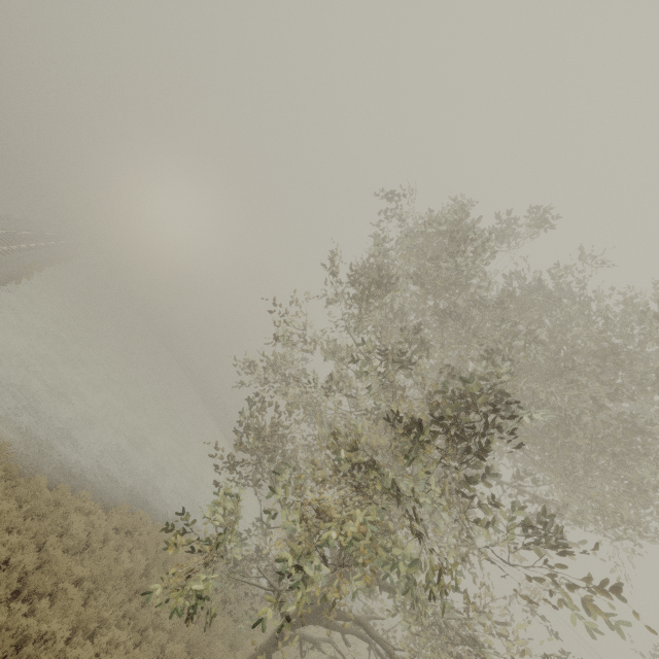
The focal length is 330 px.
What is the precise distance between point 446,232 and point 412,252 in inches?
41.9

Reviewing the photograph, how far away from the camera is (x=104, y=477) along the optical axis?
14.5 metres

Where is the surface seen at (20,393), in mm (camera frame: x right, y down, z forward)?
(-13675, 2844, 14562)

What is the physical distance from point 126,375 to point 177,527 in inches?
758

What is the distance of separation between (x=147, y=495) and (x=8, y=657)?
10.3 meters

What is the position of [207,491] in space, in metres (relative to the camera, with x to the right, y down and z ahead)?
(-8.70, 11.56, 23.48)

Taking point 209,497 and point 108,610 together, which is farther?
point 209,497

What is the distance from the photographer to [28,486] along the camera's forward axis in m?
10.3

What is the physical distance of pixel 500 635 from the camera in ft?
24.9

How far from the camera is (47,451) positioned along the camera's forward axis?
1282cm

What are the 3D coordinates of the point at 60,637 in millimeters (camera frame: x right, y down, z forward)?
(-6209, 7111, 7598)

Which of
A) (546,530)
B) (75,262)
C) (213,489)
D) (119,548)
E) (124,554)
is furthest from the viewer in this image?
(75,262)

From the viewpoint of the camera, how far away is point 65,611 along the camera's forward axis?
812 centimetres

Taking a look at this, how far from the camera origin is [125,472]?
642 inches

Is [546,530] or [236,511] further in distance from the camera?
[236,511]

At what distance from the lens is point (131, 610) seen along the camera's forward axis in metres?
9.86

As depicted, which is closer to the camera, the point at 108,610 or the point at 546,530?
the point at 546,530

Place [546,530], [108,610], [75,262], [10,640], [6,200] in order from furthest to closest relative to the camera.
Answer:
1. [75,262]
2. [6,200]
3. [108,610]
4. [10,640]
5. [546,530]

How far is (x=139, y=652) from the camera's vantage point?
8742 millimetres

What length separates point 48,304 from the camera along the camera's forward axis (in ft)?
94.5

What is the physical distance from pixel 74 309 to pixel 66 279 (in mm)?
11199

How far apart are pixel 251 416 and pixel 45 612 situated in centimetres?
620
